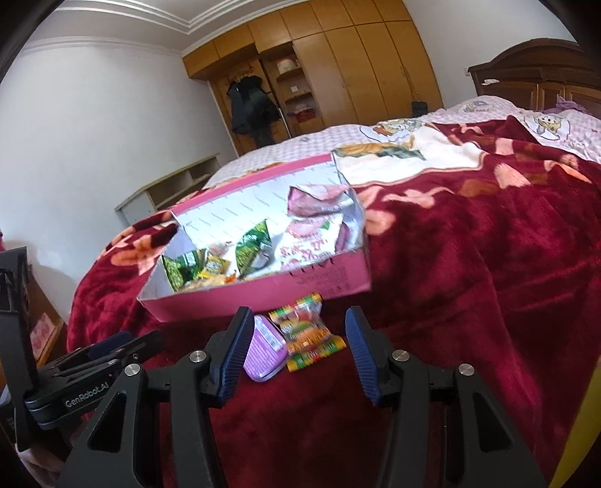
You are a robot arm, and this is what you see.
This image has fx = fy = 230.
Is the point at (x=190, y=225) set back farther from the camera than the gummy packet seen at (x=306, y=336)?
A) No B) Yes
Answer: B)
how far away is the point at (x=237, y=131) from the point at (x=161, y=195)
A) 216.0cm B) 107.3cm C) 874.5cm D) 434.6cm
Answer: A)
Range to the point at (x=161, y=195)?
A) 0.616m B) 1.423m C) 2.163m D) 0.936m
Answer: B)
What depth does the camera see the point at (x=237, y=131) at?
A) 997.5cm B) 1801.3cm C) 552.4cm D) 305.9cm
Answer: D)
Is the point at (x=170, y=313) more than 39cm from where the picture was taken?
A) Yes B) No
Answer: B)
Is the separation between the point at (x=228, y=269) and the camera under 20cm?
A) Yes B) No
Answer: B)
